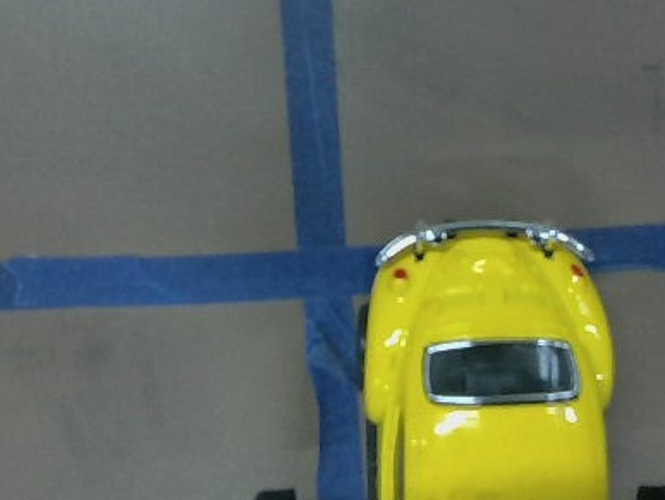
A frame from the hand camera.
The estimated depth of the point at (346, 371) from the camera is 16.8 centimetres.
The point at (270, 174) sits 16.3 centimetres from the camera.
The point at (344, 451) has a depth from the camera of 17.0 centimetres.
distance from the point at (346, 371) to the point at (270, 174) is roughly 4.4 centimetres
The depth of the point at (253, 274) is 16.6 centimetres.
